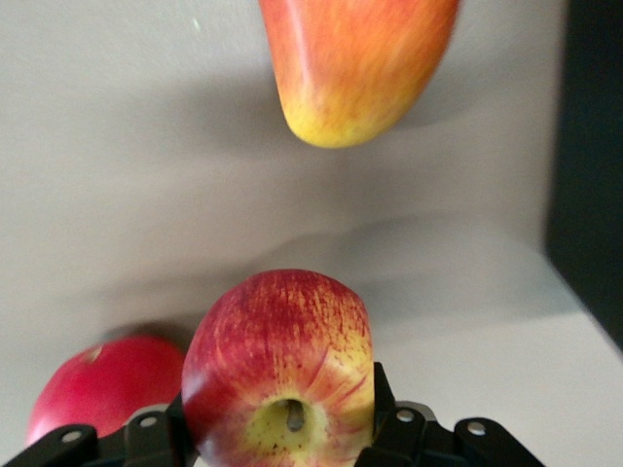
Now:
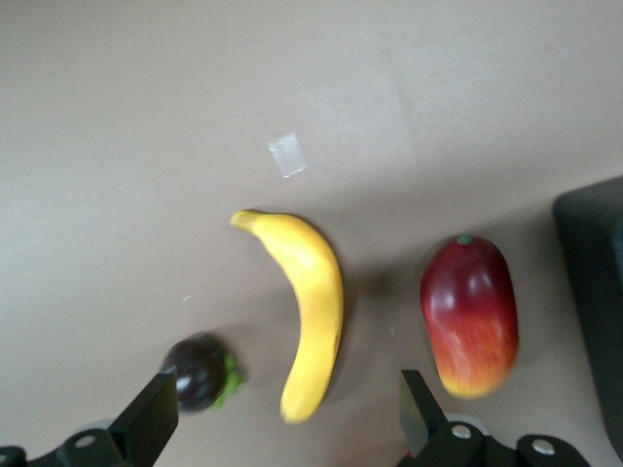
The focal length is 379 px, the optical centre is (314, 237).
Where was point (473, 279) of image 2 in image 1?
out of view
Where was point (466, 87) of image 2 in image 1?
out of view
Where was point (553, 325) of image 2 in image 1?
[510, 25]
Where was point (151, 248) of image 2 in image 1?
out of view
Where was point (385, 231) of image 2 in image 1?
out of view
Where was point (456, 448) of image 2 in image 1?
on the gripper
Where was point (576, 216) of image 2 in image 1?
out of view
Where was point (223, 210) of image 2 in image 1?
out of view
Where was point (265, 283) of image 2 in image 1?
out of view
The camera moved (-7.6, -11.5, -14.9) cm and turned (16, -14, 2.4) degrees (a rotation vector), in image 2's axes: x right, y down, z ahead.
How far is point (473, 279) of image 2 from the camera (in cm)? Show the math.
Same point in image 1: out of view, so can't triangulate
Depth ≈ 24.2 cm
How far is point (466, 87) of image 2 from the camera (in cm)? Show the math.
Same point in image 1: out of view, so can't triangulate
Depth ≈ 26.0 cm
